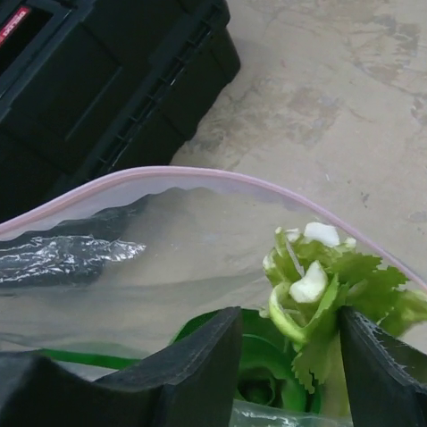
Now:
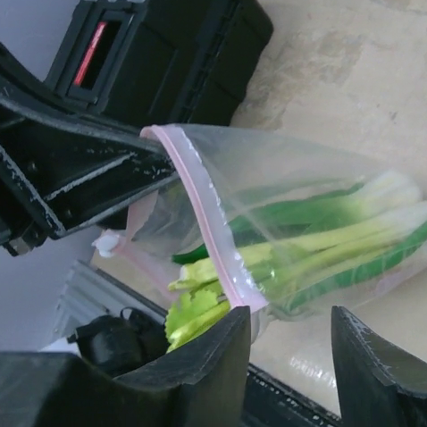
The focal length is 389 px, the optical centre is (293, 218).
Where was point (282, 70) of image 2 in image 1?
[243, 115]
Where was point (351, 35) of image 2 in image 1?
[328, 96]
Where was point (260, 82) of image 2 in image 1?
[214, 123]
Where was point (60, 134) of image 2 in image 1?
moved
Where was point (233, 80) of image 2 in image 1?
[184, 115]
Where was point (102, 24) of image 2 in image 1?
[24, 10]
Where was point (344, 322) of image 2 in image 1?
on the gripper
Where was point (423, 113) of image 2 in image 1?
[399, 201]
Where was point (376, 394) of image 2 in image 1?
on the gripper
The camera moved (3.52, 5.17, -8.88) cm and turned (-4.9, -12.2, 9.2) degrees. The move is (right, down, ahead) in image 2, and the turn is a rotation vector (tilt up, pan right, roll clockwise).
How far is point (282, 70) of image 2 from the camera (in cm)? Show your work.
Match in image 1: (243, 115)
Lens distortion: small
With the camera's turn undone = (243, 115) rotated by (4.9, 12.2, -9.2) degrees = (307, 83)
Parallax in x = 307 - 282 = 25 px
Pixels from centre = 307 - 293 = 14 px
Depth = (focal length · move right - pixels from centre · move ahead) / parallax = (389 · 3.52 - 14 · (-8.88)) / 25 = (1369.28 - (-124.32)) / 25 = 1493.6 / 25 = 59.7 cm
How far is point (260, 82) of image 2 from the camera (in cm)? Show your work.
Match in image 1: (214, 123)
Lens distortion: small
With the camera's turn undone = (214, 123) rotated by (4.9, 12.2, -9.2) degrees = (280, 97)
Parallax in x = 280 - 260 = 20 px
Pixels from centre = 280 - 293 = -13 px
Depth = (focal length · move right - pixels from centre · move ahead) / parallax = (389 · 3.52 - (-13) · (-8.88)) / 20 = (1369.28 - 115.44) / 20 = 1253.84 / 20 = 62.7 cm
